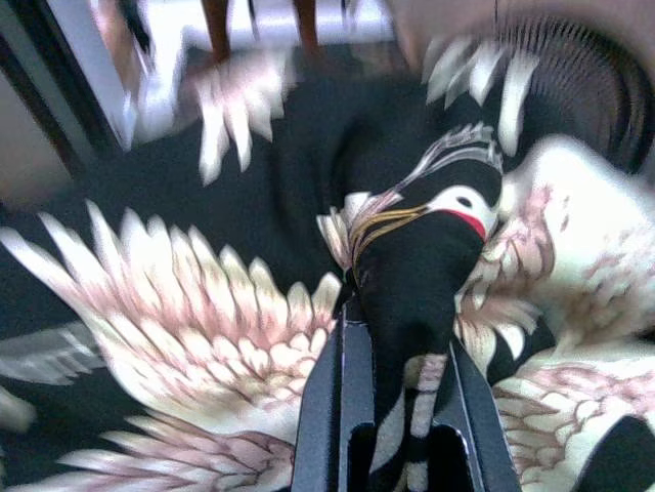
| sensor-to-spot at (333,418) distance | 68mm |
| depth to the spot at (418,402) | 70mm |
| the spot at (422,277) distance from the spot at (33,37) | 1109mm |
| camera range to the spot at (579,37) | 535mm |
